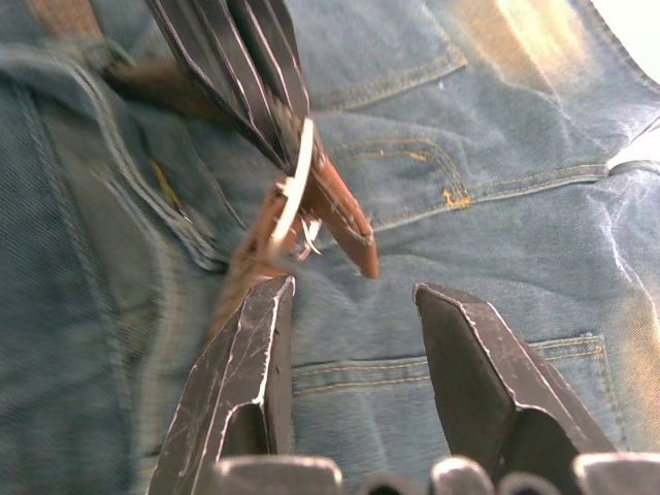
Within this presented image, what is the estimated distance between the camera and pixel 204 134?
0.17 meters

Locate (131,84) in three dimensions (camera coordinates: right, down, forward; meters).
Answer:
(-0.075, -0.062, 0.156)

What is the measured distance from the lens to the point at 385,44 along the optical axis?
236mm

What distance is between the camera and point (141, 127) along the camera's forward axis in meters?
0.16

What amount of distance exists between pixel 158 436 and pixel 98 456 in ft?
0.06

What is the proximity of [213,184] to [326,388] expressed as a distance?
9.2cm

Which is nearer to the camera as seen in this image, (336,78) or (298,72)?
(298,72)

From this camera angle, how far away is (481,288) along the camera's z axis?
20.3 cm

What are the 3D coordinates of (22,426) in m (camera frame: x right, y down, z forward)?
(-0.089, 0.052, 0.118)

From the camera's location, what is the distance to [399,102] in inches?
8.84

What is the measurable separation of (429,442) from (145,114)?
0.18 metres

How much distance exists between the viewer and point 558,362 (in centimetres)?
20.7

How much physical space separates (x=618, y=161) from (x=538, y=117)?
0.225 ft

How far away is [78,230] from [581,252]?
0.25 m

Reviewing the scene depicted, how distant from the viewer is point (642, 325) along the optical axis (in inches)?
9.33

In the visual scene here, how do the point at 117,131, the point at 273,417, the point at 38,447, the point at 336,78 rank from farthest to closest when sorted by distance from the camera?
the point at 336,78 → the point at 117,131 → the point at 38,447 → the point at 273,417

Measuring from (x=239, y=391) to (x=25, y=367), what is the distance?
100 mm

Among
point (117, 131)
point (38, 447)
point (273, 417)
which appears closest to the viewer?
point (273, 417)

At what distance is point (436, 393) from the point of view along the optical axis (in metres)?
0.09

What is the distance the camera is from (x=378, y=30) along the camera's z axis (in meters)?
0.24

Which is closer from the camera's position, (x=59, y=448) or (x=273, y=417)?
(x=273, y=417)

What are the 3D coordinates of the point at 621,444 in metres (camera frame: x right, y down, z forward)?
(0.150, 0.102, 0.206)

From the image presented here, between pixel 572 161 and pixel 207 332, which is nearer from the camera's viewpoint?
pixel 207 332
